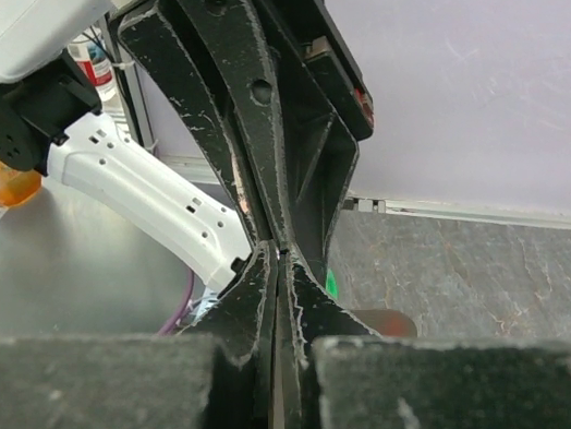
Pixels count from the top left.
Which has more distance from the camera: the spot at pixel (255, 97) or the spot at pixel (388, 388)?
The spot at pixel (255, 97).
How far off is the spot at pixel (388, 388) from the spot at pixel (440, 176)? No need to be exact. Spell it out.
Seventy-two centimetres.
The spot at pixel (293, 319) vs the spot at pixel (415, 97): is the first one farther from the camera?
No.
Pick the farther one: the spot at pixel (320, 14) or the spot at pixel (440, 176).
The spot at pixel (440, 176).
Roughly how far is the spot at pixel (415, 97) from the spot at pixel (255, 97) in the actual scene? No need to be exact. Spell it out.
Fifty-two centimetres.
Estimate the distance from the camera to the spot at pixel (403, 189). No need to be exact. Spell it out.
Seventy-five centimetres.
